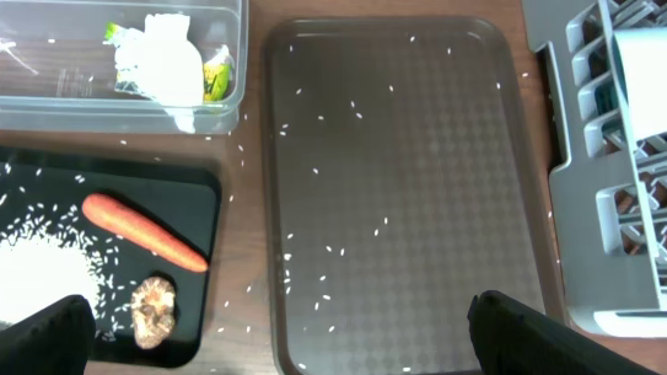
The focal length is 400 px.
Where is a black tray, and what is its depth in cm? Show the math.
Location: (412, 155)
Edge pixels: (267, 209), (540, 195)
Size in the image = √((540 − 267)² + (209 − 195)²) = 273 px
Real size ≈ 30.2 cm
Distance = focal length × real size ÷ size in the image = 400 × 30.2 ÷ 273 = 44.2 cm
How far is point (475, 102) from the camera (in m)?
0.47
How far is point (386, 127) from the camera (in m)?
0.46
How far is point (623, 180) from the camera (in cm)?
36.1
